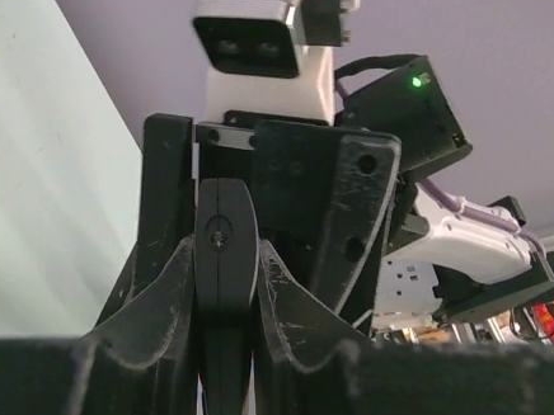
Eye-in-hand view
Would you say the surface at (530, 249) or the surface at (275, 83) is farther from the camera?
surface at (530, 249)
Depth ordering question: the surface at (127, 380) in front of the surface at (444, 80) relative to the camera? Write 1 for yes and 0 for no.
1
Is the surface at (304, 43) nearer the camera than the surface at (515, 256), or is it the reverse?
surface at (304, 43)
Not the pixel distance, the real one: how far is the surface at (282, 15) from the surface at (275, 83)? Give it in inches. Just the number.
1.6
In this picture, how far from the camera is the surface at (282, 15)? Give it in inches. Just the number.
7.2
